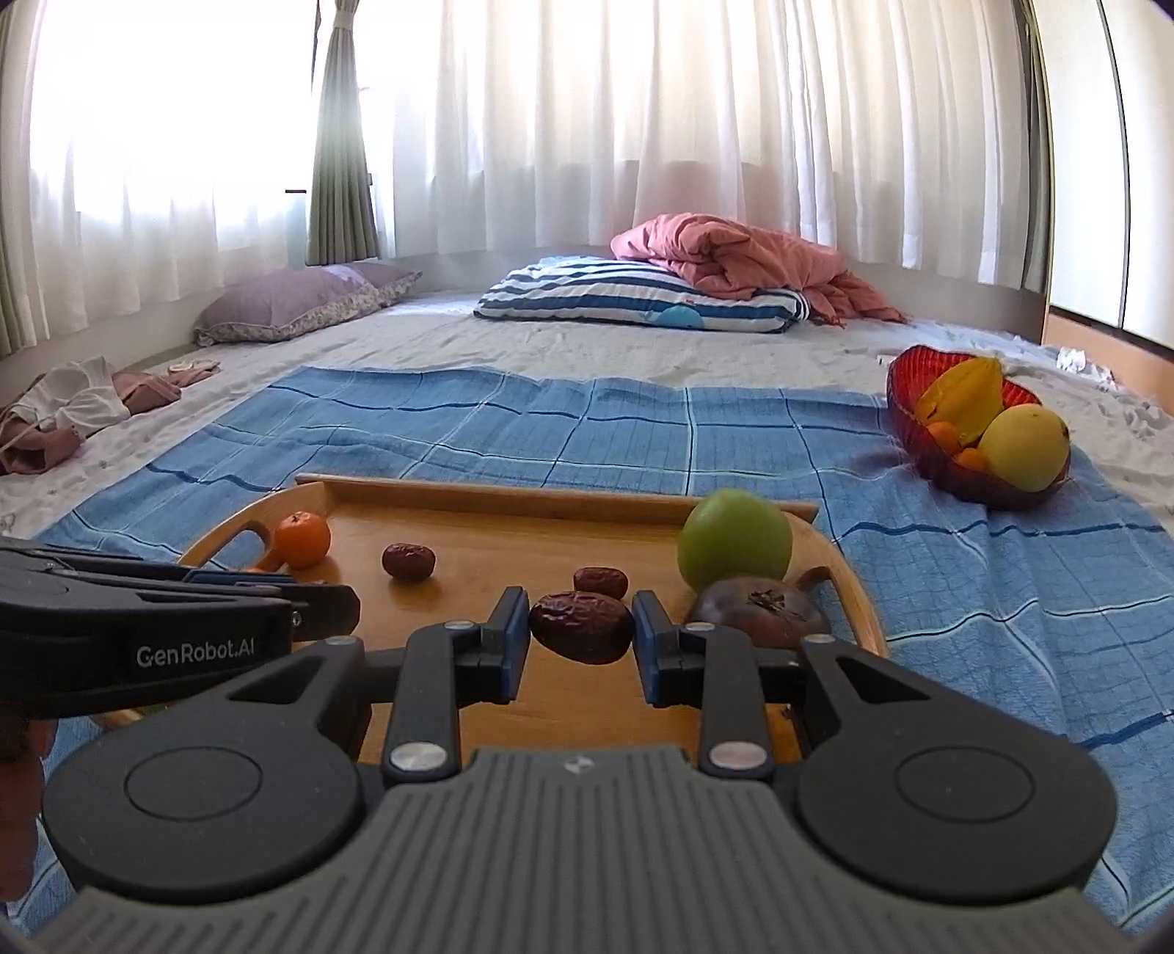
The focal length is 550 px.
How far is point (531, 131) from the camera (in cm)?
143.8
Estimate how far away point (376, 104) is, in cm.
142.4
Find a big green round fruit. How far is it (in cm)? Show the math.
Position in the image: (735, 534)
Edges: (677, 546), (790, 527)
Size in the image = √((790 − 677)² + (546 − 527)²) = 115 px
Real size ≈ 5.8 cm
Distance = focal length × real size ÷ size in the image = 550 × 5.8 ÷ 115 = 27.7 cm
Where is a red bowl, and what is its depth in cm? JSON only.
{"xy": [915, 369], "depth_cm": 48.5}
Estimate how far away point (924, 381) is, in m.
0.479
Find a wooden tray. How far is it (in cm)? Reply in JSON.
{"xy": [495, 538], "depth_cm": 33.9}
